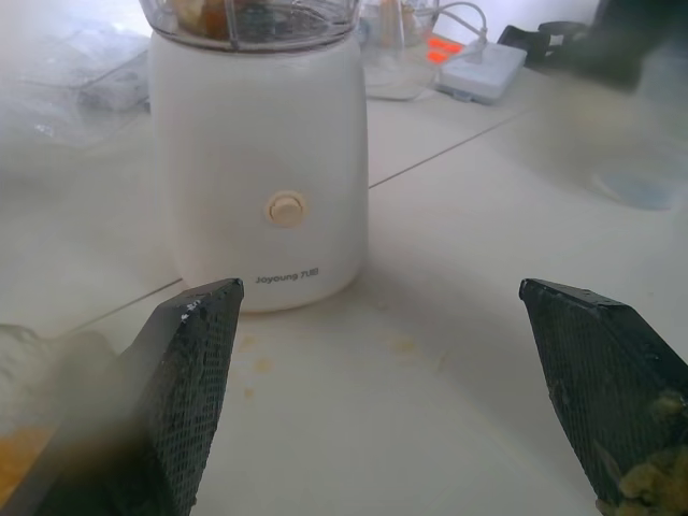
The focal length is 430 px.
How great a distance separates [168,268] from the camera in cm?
28.2

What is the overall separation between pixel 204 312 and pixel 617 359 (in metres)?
0.070

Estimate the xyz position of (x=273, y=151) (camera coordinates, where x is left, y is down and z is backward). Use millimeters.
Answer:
(33, -51, -202)

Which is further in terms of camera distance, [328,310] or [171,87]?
[328,310]

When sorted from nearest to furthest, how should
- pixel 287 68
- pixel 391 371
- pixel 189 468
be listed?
pixel 189 468, pixel 287 68, pixel 391 371

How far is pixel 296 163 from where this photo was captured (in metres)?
0.208

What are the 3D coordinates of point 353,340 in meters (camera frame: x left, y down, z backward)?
(-0.006, 0.049, -0.250)

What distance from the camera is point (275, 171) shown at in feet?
0.680

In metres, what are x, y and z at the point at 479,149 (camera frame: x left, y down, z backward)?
(-0.149, -0.116, -0.459)

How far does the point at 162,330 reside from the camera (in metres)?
0.067

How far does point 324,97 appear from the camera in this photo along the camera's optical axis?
0.656 ft

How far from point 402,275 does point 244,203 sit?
13.0 cm

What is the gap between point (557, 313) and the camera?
0.085m

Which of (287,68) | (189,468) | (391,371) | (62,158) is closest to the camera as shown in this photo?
(189,468)

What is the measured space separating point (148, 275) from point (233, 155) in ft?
0.387

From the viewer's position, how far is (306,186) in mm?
215

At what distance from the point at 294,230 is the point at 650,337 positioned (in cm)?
17.7

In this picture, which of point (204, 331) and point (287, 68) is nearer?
point (204, 331)

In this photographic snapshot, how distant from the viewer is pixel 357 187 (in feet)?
0.801

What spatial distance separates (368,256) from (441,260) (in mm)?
55

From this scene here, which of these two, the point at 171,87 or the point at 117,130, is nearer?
the point at 171,87

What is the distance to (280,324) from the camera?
0.253m
